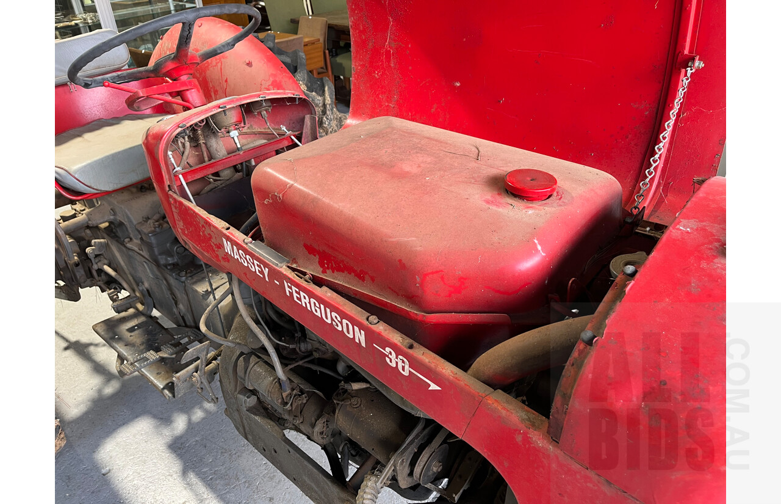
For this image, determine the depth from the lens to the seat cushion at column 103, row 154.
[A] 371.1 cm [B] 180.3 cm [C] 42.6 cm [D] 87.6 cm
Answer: [B] 180.3 cm
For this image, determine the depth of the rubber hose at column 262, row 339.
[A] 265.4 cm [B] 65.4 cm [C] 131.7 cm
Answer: [C] 131.7 cm
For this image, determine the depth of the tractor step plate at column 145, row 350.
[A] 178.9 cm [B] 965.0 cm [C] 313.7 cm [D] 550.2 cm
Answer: [A] 178.9 cm
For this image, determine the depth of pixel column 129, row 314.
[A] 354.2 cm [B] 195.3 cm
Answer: [B] 195.3 cm
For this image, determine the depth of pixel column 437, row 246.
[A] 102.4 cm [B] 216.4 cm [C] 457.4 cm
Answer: [A] 102.4 cm
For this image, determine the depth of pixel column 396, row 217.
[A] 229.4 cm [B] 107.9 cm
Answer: [B] 107.9 cm
